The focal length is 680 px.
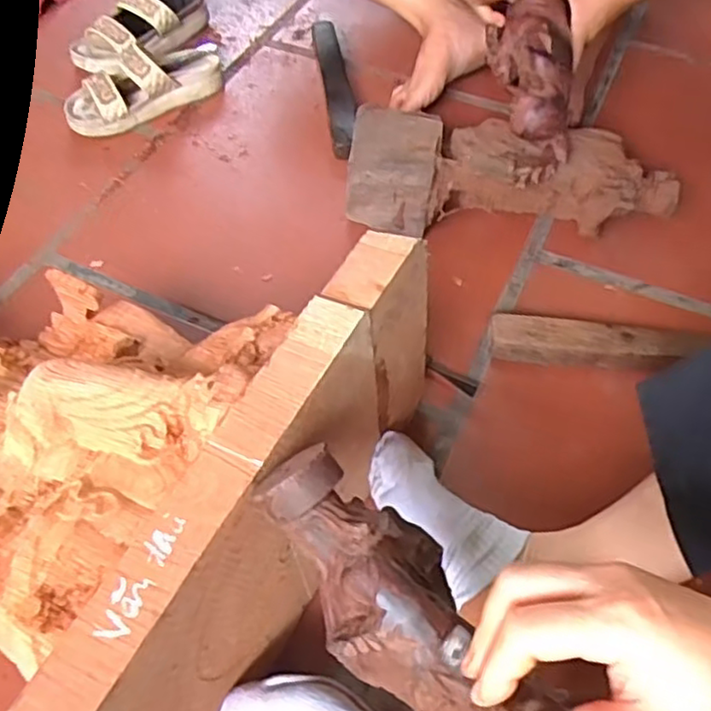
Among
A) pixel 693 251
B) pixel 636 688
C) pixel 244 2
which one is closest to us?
pixel 636 688

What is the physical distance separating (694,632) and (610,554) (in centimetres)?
24.0

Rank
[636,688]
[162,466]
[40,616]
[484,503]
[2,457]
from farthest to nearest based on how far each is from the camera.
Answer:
[484,503]
[2,457]
[162,466]
[40,616]
[636,688]

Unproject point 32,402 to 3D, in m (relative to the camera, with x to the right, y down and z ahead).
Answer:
(-0.226, 0.033, 0.471)

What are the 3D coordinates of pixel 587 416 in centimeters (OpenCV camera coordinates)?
(22.5, 6.0, 65.4)

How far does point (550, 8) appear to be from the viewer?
78.3 centimetres

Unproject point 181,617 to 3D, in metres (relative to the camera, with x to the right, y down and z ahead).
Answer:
(-0.092, 0.139, 0.358)

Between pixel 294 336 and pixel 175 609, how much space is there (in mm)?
180

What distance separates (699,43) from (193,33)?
0.79 m

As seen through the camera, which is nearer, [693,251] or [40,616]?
[40,616]

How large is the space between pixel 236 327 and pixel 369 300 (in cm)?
13.5

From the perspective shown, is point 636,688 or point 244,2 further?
point 244,2

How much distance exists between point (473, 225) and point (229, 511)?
52.3 cm

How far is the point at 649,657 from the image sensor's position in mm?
268

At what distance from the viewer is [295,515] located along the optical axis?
361mm

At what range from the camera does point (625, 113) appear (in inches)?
36.88

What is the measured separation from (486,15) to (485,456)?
1.717 ft

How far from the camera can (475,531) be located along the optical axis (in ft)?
1.75

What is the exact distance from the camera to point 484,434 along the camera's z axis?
2.156 ft

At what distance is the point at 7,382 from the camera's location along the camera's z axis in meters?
0.56

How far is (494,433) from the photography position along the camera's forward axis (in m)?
0.65

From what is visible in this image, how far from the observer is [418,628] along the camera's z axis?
1.099ft

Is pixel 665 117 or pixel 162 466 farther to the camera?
pixel 665 117
